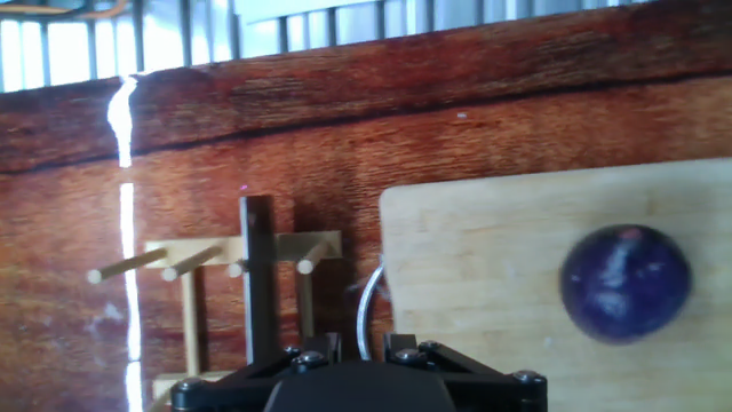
(1) For the onion at (626,270), the stationary target, which direction must the board at (482,234) be moved horizontally in the image?
Solution: right
(2) is the onion at (626,270) more than 10 centimeters across
Answer yes or no.
Solution: no
